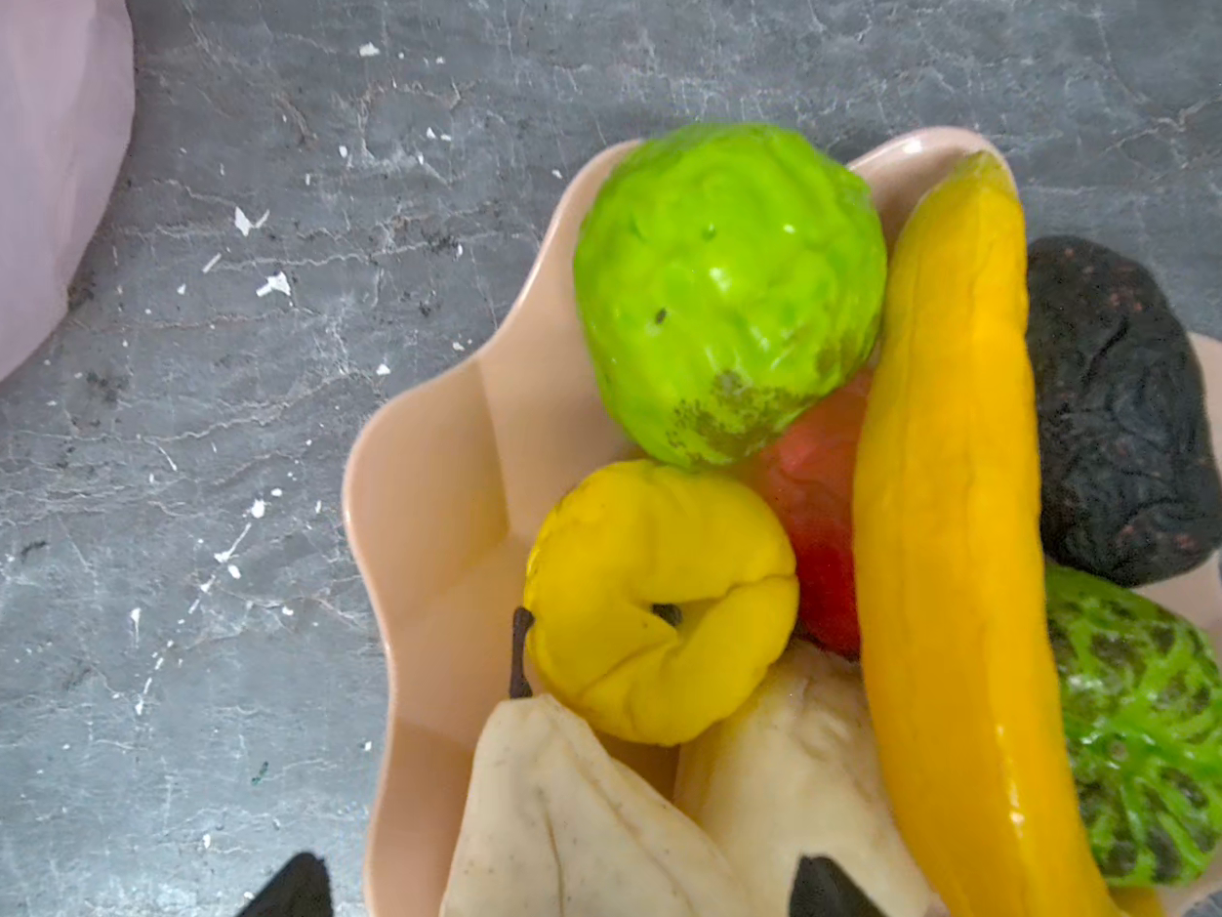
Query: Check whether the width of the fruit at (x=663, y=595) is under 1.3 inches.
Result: no
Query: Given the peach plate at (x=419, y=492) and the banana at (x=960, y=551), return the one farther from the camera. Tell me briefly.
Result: I'd go with the peach plate.
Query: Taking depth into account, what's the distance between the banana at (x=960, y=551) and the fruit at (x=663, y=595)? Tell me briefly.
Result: Best guess: 2.3 inches.
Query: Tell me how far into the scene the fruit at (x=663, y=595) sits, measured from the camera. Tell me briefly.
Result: It's roughly 5.8 inches from the lens.
